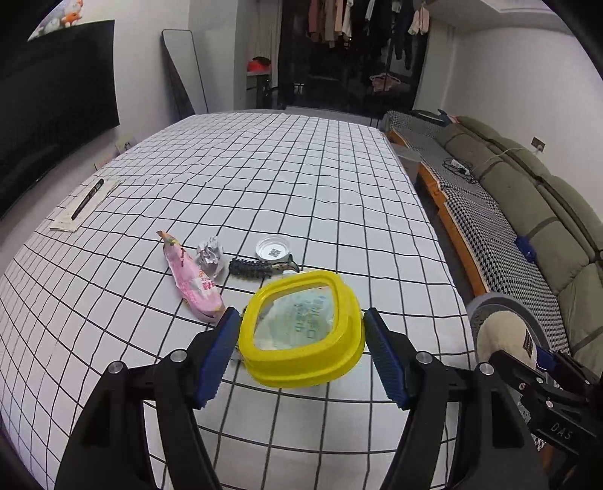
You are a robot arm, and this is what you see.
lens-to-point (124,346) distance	16.6cm
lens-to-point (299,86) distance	291.7cm
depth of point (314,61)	257.2cm
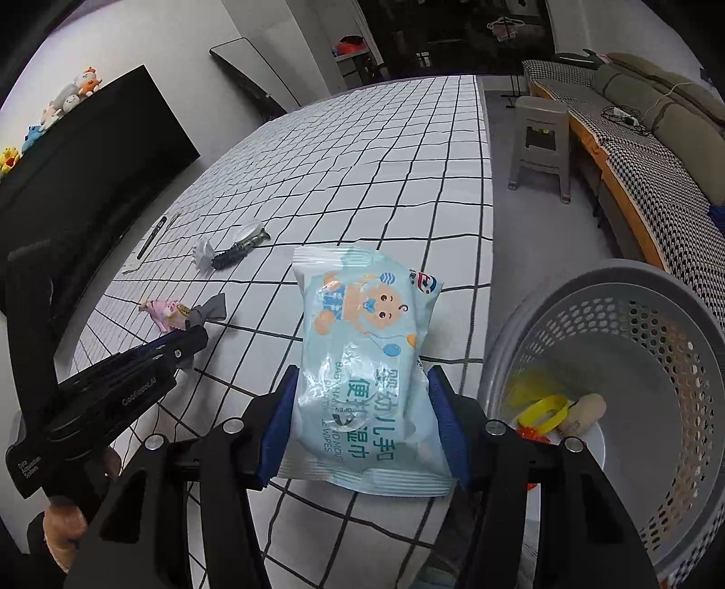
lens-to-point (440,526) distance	9.4cm
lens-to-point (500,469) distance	5.6cm
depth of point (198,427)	17.0cm
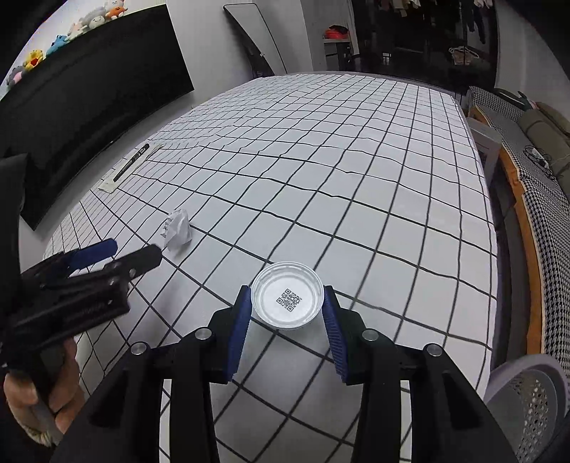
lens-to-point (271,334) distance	14.6cm
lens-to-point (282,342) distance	14.2cm
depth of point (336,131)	31.0cm
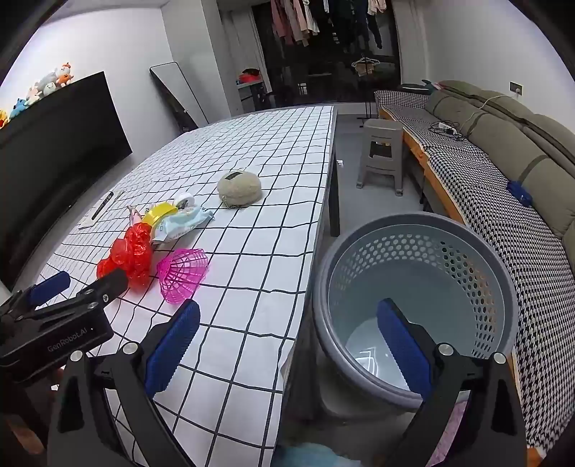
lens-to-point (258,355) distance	16.3cm
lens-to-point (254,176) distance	32.3cm
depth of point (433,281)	32.6cm
